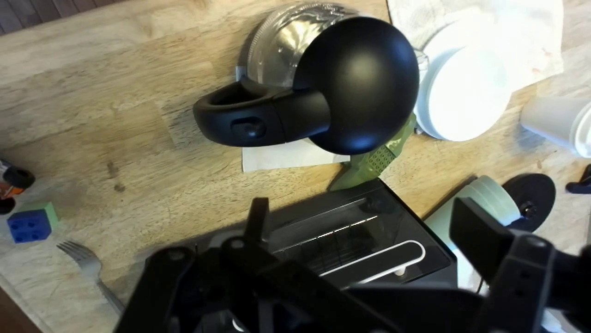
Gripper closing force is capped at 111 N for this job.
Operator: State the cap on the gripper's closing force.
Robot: 111 N
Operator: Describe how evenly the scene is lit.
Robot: Unevenly, with a bright upper right
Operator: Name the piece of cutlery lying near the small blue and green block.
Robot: A fork
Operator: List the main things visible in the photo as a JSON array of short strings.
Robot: ["kettle with black lid and handle", "fork", "blue and green block", "black appliance with a clear window", "green object", "white round container", "white cup", "pale green cup", "black disc", "wooden tabletop", "black gripper"]
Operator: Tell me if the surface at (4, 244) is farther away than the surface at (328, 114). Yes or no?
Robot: Yes.
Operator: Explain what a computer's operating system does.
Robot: It manages the computer's hardware and lets other programs run on it.
